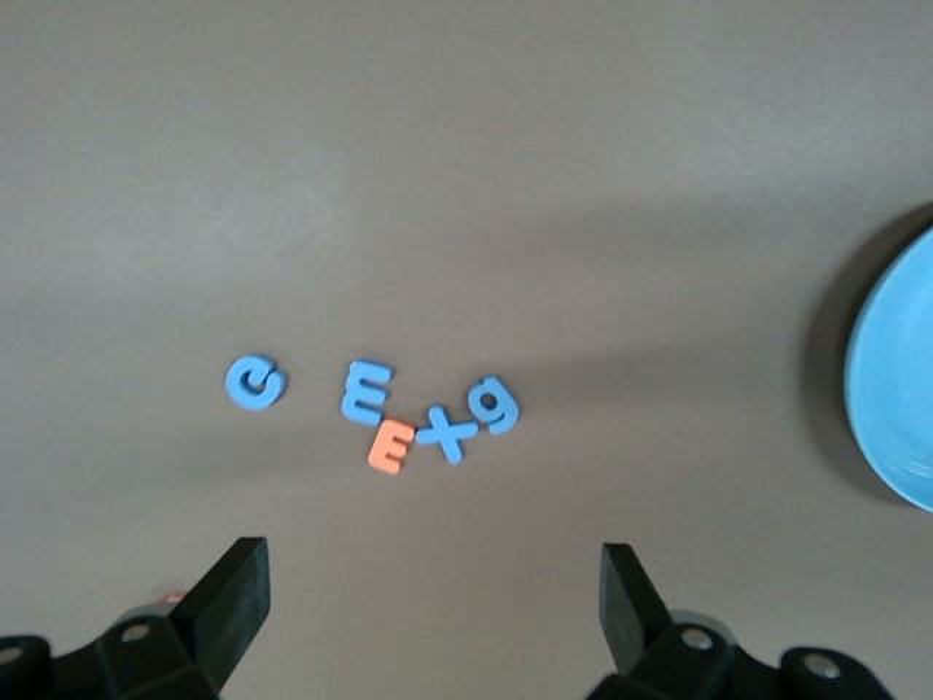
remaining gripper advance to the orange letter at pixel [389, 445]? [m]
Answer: 0.179
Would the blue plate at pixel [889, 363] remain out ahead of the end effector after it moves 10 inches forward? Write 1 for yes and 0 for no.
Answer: 0
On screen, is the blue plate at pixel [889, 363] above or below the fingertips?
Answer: above
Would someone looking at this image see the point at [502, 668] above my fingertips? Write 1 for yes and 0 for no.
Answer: 0
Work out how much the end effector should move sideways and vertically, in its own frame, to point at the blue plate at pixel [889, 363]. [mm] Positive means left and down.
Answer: (-259, -43)
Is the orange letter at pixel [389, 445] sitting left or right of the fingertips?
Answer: left
